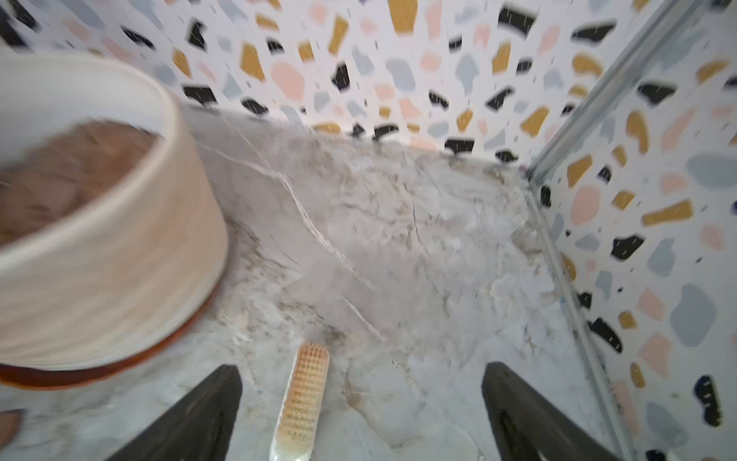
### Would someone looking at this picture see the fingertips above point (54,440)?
Yes

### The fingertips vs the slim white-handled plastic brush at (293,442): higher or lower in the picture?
Higher

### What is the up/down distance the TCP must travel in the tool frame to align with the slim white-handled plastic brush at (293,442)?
Down: 6.1 inches

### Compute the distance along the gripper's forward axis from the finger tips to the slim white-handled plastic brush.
2.2 inches

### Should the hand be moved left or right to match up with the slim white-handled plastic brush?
Left

